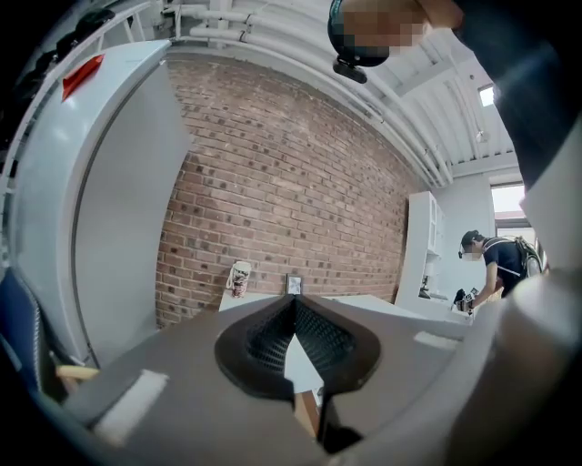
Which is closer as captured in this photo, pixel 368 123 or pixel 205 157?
pixel 205 157

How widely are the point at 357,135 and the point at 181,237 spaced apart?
62.30 inches

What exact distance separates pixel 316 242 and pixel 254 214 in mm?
437

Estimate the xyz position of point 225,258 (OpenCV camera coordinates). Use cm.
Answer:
(-36.0, 15.1, 69.2)

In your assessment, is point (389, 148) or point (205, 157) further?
point (389, 148)

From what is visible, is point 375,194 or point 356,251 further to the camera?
point 375,194

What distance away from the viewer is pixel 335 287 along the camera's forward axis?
960mm

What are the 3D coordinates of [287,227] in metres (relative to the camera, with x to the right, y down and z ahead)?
(-0.025, -0.018, 0.823)

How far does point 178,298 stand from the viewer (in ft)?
1.930

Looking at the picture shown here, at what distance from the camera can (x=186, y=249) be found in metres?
0.618

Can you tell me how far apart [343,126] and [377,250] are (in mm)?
1159

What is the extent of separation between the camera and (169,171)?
0.459 metres

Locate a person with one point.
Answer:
(496, 265)

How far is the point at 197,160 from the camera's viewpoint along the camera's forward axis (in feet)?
2.056

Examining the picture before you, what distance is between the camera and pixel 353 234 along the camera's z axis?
1021 millimetres

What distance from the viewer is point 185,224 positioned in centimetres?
61.4

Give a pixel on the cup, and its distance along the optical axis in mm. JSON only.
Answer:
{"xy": [239, 278], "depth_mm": 615}

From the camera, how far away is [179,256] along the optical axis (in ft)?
1.975

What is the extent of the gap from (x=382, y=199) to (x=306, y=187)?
834mm
